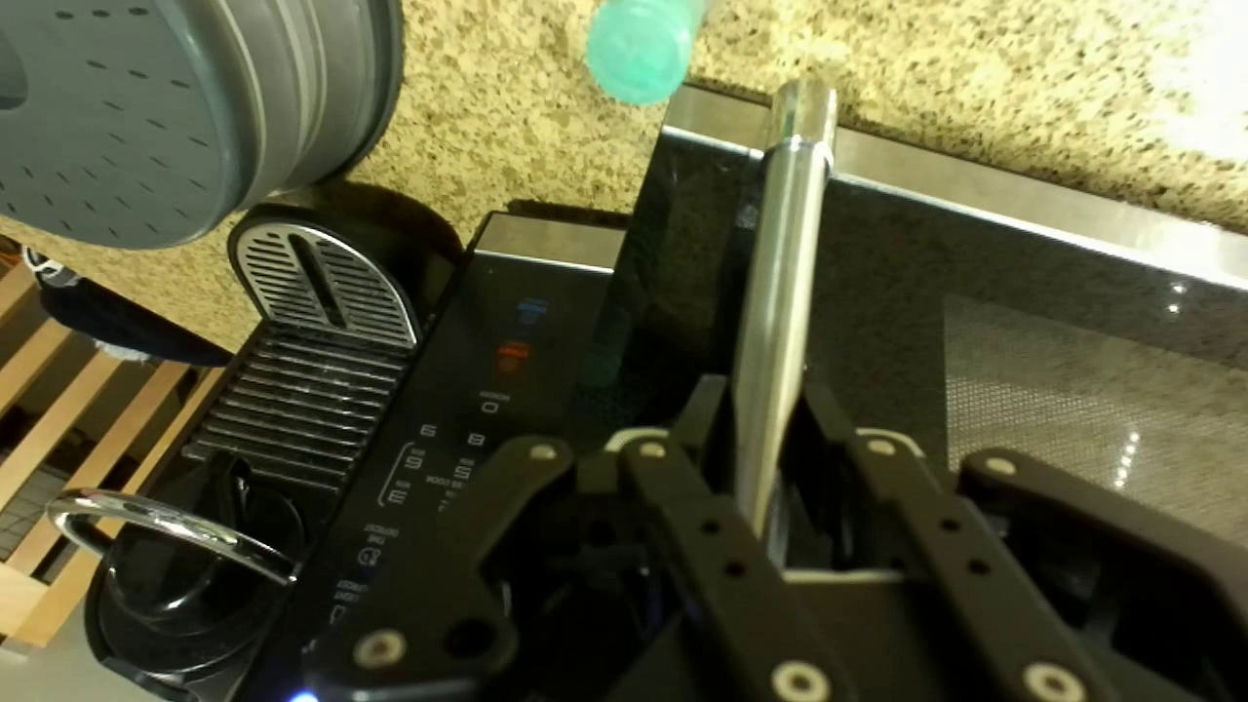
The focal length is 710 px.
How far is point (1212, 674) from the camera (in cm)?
9.0
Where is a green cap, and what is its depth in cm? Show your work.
Pixel: (638, 54)
Endpoints: (586, 53), (691, 53)
Span in pixels = 691 - 586 = 105 px
Real span ≈ 2.3 cm
Distance from the camera = focal length · real span / span in pixels = 710 · 2.3 / 105 = 15.6 cm
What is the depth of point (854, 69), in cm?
26.5
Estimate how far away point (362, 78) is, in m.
0.29
